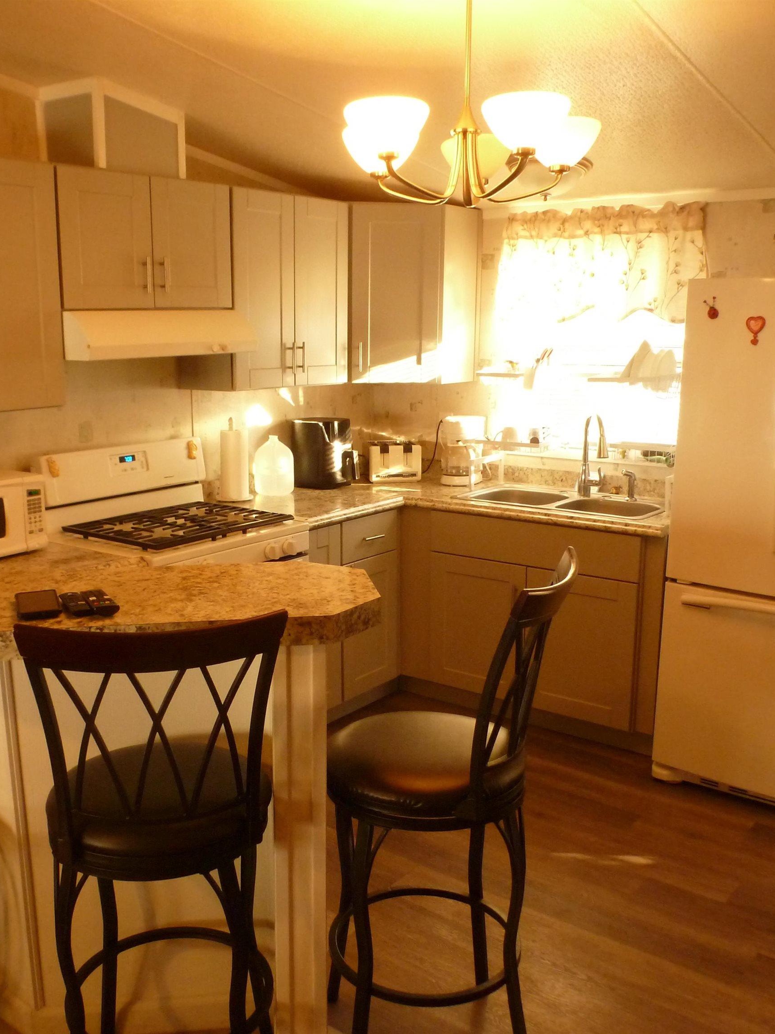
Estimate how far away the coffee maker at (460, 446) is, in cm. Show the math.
Edge pixels: (463, 415), (461, 485)
True size ~ 32.0 cm
Apparent size = sqrt((463 - 461)**2 + (485 - 415)**2) = 70 px
Focal length ~ 950 px
Distance from the camera = focal length * true size / apparent size = 950 * 32.0 / 70 = 434.3 cm
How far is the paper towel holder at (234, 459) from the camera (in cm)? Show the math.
Edge pixels: (232, 417), (232, 501)
True size ~ 34.9 cm
Apparent size = 501 - 417 = 84 px
Distance from the camera = focal length * true size / apparent size = 950 * 34.9 / 84 = 394.7 cm
